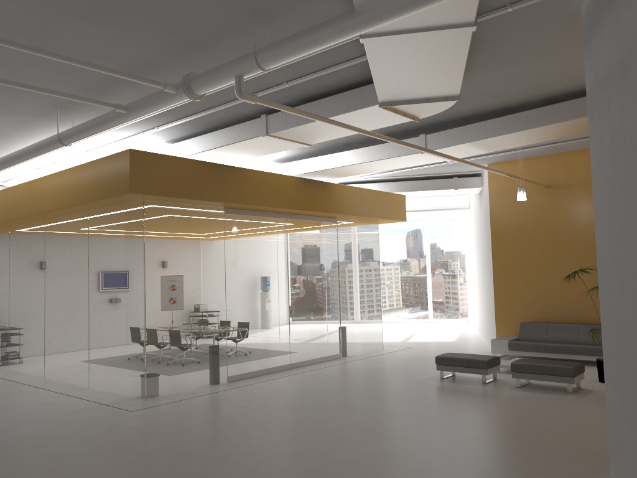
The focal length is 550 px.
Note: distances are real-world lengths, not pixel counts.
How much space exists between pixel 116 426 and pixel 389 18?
6187 millimetres

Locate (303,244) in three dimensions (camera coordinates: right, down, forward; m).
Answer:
(-0.34, 0.13, 12.14)

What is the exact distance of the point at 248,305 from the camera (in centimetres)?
1080

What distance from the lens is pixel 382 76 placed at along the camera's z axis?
607 cm

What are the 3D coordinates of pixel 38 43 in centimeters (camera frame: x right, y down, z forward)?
(-298, -208, 588)

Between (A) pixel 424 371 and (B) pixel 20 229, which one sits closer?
(A) pixel 424 371

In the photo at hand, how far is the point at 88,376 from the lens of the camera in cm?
1021

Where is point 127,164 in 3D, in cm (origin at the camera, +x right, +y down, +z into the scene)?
(-296, -115, 854)

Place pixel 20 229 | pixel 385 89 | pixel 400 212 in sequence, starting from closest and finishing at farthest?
pixel 385 89 → pixel 20 229 → pixel 400 212

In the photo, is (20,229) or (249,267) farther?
(20,229)

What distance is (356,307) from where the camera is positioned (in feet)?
44.1

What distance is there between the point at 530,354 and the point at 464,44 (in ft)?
26.8

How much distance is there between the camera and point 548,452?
586cm

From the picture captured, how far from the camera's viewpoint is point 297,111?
6181 millimetres

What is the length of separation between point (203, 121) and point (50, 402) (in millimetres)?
5243

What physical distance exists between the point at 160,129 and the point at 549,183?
27.8ft

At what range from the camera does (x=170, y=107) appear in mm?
8045

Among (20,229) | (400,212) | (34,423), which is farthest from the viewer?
(400,212)

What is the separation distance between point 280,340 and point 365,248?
3681 mm

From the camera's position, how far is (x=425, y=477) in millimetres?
5238

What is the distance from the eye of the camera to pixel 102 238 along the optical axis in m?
10.00

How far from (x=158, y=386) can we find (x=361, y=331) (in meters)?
5.74

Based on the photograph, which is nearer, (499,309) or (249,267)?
(249,267)
